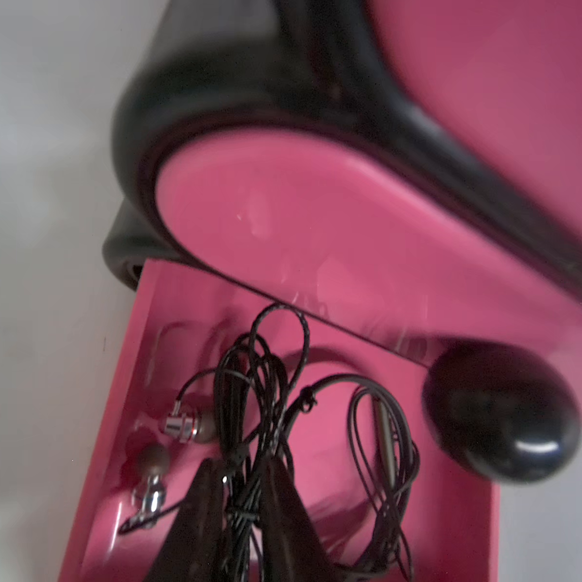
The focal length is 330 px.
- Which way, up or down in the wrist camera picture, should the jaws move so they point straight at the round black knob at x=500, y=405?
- Up.
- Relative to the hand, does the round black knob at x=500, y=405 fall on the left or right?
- Right.
